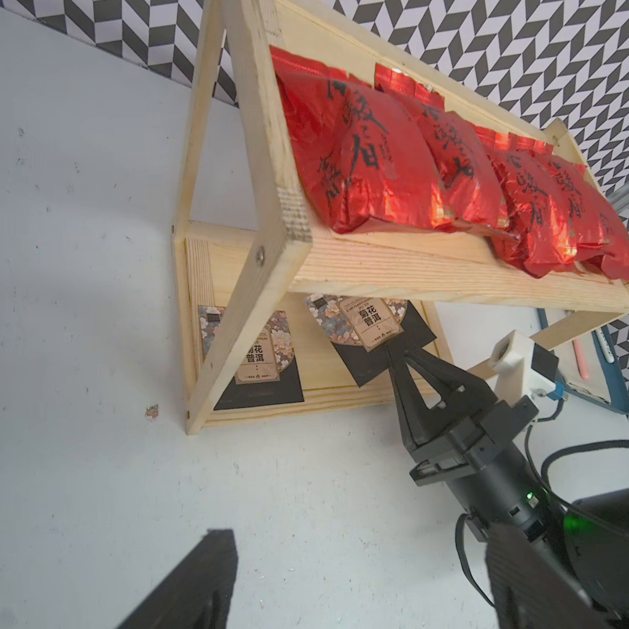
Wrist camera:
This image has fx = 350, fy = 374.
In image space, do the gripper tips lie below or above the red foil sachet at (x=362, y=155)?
Below.

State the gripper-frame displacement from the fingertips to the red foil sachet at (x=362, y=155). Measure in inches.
Right by 0.3 inches, then up by 3.4 inches, then forward by 3.1 inches.

